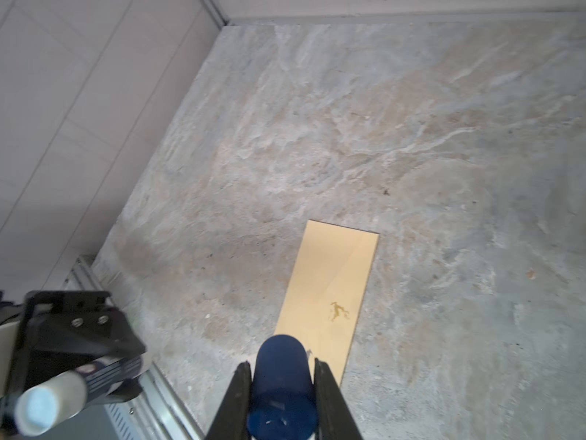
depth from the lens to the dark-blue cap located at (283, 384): 7 cm
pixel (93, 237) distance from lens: 67 cm
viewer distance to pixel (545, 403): 23 cm
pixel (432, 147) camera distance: 36 cm
